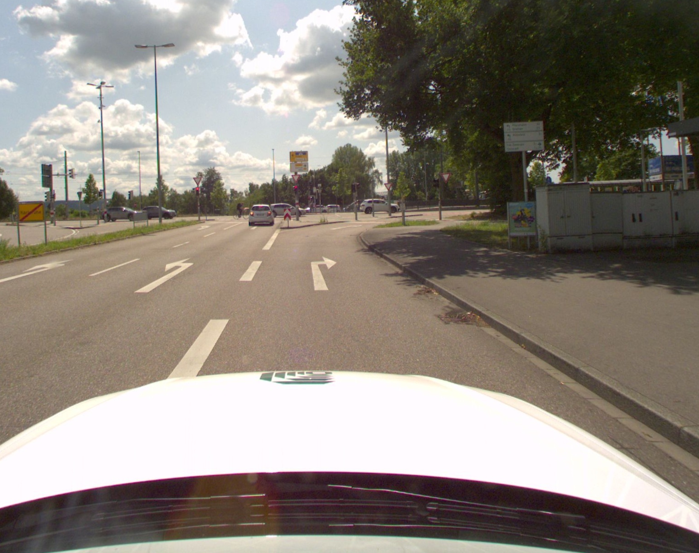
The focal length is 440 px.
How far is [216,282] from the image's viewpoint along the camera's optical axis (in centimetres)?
855

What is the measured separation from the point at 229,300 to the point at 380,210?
44552mm

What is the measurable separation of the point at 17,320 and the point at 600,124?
1521 inches

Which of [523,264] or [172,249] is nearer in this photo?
[523,264]

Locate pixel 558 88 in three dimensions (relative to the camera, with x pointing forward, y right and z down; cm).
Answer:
(1353, 618, -560)

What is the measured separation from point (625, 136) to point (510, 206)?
101 feet

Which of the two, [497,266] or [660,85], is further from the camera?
[660,85]

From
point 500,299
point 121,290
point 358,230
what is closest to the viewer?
point 500,299

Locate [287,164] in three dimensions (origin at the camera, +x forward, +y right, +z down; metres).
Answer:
(38.72, -5.75, -9.93)

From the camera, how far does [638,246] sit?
37.8 feet

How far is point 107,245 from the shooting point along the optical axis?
1607 cm

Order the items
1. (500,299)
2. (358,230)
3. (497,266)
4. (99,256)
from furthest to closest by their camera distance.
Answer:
(358,230), (99,256), (497,266), (500,299)

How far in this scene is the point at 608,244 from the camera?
11342 millimetres

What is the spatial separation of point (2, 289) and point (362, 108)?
13375mm

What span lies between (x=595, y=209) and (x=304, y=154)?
101ft

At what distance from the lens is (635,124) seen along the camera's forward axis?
113 feet

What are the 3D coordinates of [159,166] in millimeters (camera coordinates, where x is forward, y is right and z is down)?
(27164, -12640, -7077)

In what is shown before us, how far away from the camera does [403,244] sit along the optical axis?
14422mm

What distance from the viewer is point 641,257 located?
10.1 meters

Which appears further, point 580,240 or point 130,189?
point 130,189

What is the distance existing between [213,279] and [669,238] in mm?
10669

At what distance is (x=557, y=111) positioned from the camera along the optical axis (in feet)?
46.1

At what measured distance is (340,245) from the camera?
16065mm
